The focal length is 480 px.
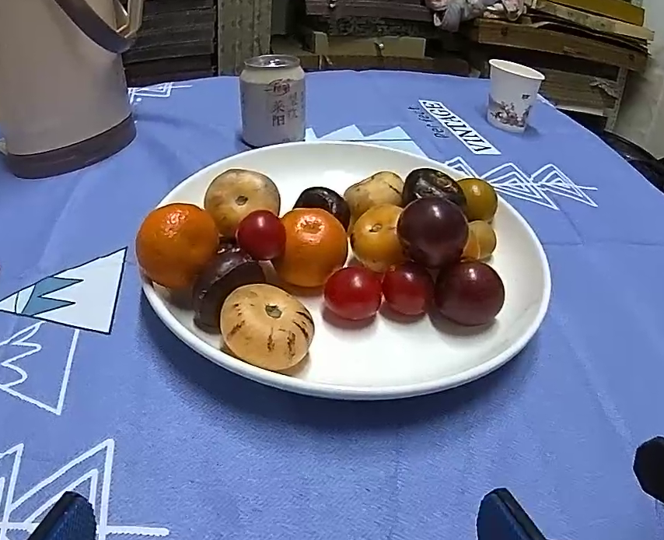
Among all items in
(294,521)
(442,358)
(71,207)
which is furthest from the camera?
(71,207)

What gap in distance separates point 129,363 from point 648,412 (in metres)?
0.31

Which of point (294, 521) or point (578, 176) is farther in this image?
point (578, 176)

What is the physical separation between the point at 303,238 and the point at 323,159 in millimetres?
144

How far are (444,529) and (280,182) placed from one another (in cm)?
28.4

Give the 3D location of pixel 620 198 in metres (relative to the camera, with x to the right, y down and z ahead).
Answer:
(0.321, -0.093, 0.462)

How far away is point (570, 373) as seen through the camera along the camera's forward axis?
261 millimetres

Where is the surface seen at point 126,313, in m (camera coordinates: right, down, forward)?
(-0.128, 0.024, 0.279)

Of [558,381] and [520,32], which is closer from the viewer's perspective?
[558,381]

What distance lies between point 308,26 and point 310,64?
0.553ft

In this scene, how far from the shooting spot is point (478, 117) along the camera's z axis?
60.3 centimetres

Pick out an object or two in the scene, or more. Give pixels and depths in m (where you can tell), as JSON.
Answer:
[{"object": "paper cup", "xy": [513, 96], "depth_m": 0.548}, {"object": "drink can", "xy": [272, 99], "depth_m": 0.439}, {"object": "white plate", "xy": [442, 368]}, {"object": "striped pale melon", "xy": [267, 327], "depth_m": 0.219}, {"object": "tall beige thermos", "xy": [49, 10], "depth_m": 0.350}]

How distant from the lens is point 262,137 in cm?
46.5

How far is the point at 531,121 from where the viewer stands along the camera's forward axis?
621 mm

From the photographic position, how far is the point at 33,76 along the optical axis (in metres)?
0.38

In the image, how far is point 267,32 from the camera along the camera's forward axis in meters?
1.35

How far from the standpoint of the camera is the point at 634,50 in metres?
1.35

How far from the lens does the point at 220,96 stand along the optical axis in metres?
0.61
